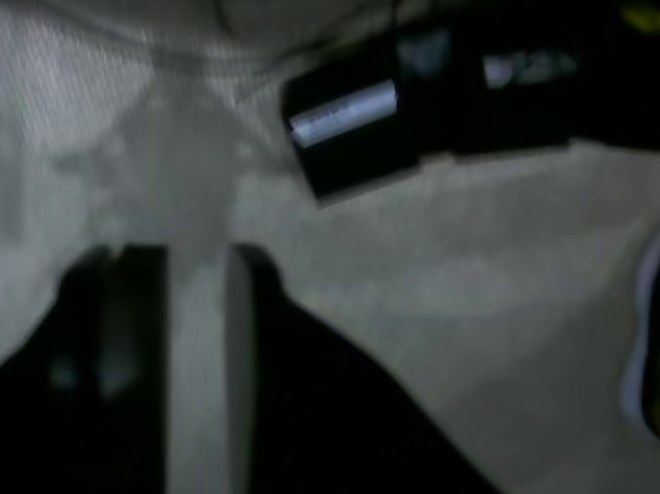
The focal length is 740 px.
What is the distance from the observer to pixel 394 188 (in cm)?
54.2

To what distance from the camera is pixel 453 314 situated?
60.4 cm

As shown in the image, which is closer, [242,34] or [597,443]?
[242,34]

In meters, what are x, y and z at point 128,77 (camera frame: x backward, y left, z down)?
(-0.475, 0.130, -0.108)

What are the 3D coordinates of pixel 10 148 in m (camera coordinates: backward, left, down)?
(-0.487, 0.217, -0.067)

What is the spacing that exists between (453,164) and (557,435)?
0.979 ft

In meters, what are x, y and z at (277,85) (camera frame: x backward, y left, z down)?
(-0.492, 0.036, -0.103)

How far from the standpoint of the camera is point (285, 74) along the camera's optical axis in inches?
19.31

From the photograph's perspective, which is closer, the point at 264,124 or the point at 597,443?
the point at 264,124

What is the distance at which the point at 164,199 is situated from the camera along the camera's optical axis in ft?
1.706

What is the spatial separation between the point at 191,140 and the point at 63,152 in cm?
8.7

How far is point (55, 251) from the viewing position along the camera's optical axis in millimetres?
528

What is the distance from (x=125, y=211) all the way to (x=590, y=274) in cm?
35.7

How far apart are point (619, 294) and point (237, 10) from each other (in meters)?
0.368

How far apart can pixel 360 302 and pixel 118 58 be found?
0.254 meters

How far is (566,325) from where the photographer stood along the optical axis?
2.044ft

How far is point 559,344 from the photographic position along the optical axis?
632mm

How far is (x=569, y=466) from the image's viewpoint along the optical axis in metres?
0.712

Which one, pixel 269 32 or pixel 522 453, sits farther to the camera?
pixel 522 453

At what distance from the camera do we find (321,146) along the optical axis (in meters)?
0.487

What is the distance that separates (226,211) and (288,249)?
0.055 m
